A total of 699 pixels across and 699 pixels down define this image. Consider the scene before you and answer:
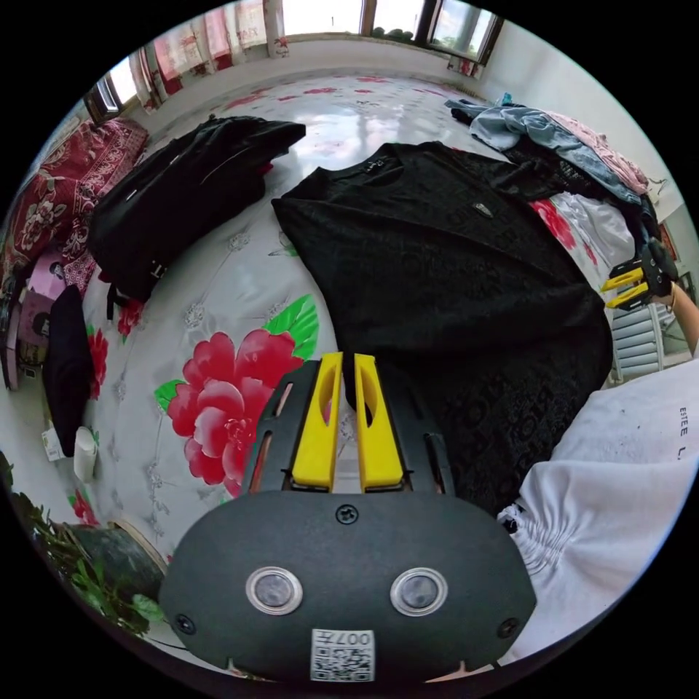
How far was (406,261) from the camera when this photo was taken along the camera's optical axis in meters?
0.23

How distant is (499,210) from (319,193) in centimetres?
33.1

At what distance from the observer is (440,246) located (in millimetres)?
239

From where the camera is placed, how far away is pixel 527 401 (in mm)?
207

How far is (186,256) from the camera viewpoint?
0.23 metres

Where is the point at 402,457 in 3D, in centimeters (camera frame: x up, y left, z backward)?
(-3.7, -1.8, -6.7)

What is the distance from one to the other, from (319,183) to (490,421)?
40.0 cm

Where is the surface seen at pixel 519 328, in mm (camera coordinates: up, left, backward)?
(35, -224, -217)

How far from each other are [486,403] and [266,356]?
257mm

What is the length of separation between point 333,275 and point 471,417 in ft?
0.75

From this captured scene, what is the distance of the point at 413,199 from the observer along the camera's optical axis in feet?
0.84

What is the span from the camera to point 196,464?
18.5cm

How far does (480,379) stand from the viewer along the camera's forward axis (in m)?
0.21

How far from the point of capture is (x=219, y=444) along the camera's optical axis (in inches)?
7.52

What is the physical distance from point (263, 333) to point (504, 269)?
34.2cm

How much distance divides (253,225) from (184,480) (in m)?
0.36

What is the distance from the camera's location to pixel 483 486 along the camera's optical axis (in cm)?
18.6

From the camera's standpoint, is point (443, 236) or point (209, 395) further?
point (443, 236)

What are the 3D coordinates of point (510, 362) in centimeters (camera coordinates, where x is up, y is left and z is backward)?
(-0.9, -20.6, -21.9)

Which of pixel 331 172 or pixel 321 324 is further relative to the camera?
pixel 331 172

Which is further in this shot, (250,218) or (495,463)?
(250,218)
